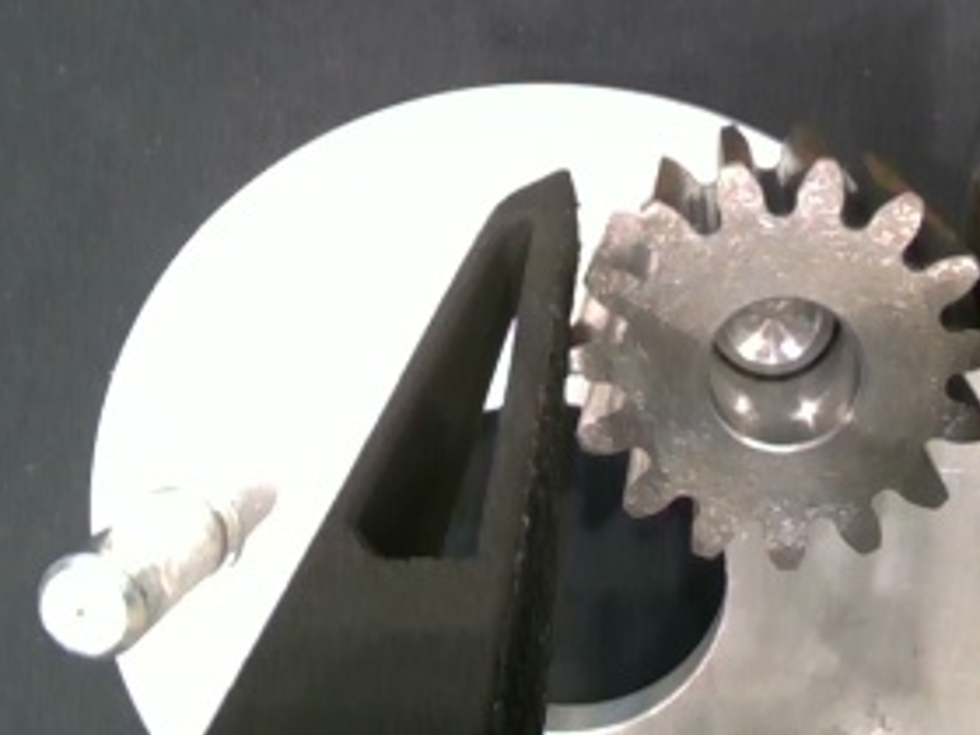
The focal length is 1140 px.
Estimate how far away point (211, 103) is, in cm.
16.2
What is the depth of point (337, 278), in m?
0.160
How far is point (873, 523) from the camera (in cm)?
11.4
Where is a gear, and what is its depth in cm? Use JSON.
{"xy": [768, 358], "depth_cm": 11.4}
